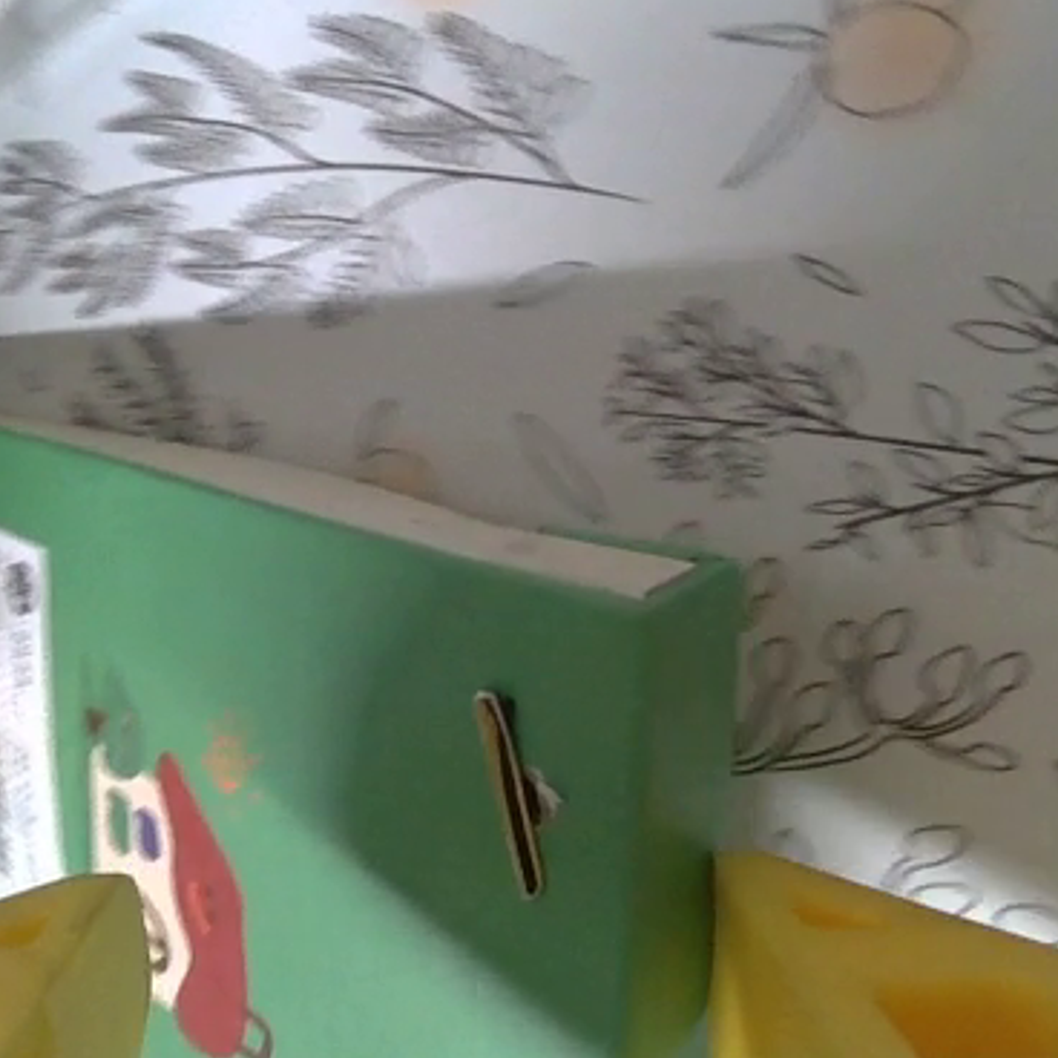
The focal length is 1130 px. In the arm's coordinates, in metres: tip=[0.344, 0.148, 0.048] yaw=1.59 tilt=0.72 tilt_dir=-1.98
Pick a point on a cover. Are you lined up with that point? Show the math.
Cover: at (429, 1027)
Where the gripper would land if lowered vertically: (422, 910)
Gap right in the image: about 0.001 m
Gap up in the image: about -0.011 m
Image right, in the arm's axes = (cos(yaw), sin(yaw)) = (cos(1.59), sin(1.59)) = (-0.019, 1.000)
Image up, in the arm's axes = (-sin(yaw), cos(yaw)) = (-1.000, -0.019)
Move = gap right * image right + gap up * image up = 0.001 * (-0.019, 1.000) + (-0.011) * (-1.000, -0.019) = (0.011, 0.001) m
Target = tip + move = (0.344, 0.148) + (0.011, 0.001) = (0.355, 0.149) m
Distance to move = sqrt(0.011^2 + 0.001^2) = 0.011 m
Lined up (within 0.02 m)? 0.011 < 0.02, so yes
